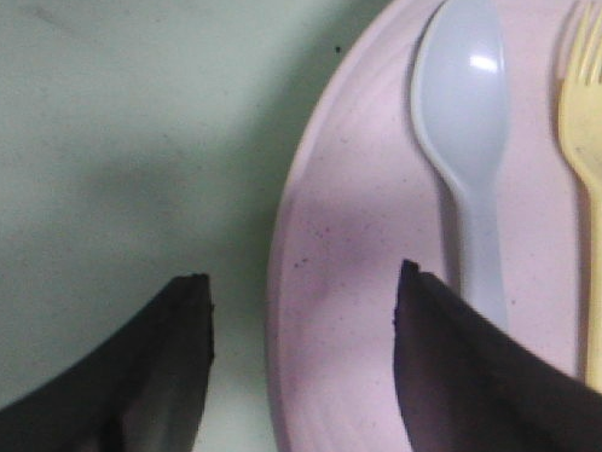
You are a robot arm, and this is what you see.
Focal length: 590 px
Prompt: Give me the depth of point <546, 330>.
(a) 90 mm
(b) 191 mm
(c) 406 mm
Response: b

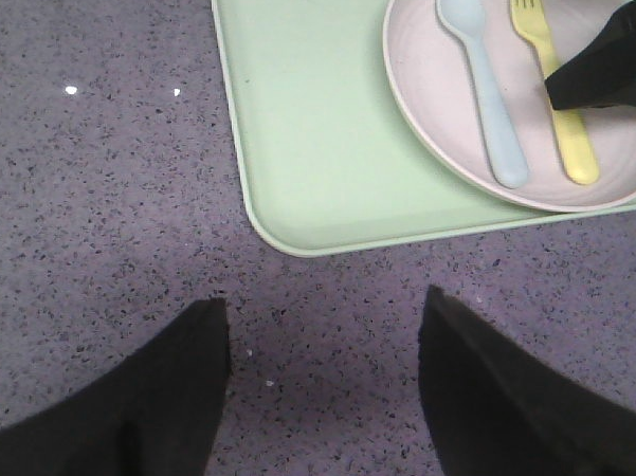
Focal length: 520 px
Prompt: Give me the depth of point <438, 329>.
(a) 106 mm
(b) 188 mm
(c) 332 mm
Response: a

